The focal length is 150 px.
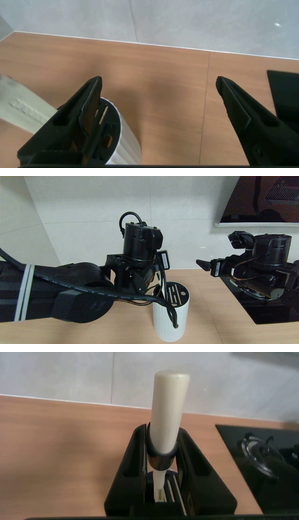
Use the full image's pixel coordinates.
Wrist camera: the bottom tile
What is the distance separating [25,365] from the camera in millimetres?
510

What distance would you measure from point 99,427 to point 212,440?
0.490 m

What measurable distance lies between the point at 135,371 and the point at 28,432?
42.0 cm

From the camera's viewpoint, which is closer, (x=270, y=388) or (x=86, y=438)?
(x=86, y=438)

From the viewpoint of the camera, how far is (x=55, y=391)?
60.1cm

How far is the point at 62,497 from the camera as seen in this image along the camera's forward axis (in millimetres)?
385

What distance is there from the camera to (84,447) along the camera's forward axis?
0.492 m

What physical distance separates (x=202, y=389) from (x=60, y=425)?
606 mm

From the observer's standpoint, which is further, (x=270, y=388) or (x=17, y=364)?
(x=270, y=388)

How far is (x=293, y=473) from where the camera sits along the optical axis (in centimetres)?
69.0

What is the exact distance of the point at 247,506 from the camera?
1.693 ft

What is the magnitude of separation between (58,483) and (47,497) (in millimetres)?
40

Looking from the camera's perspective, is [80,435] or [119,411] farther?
[119,411]

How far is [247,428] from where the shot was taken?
0.825 meters

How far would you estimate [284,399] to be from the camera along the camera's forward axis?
0.827 m

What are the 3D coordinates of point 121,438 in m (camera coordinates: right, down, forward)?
(-0.100, 0.000, 0.555)

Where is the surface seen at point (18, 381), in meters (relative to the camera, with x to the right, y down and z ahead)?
(-0.478, -0.208, 0.551)
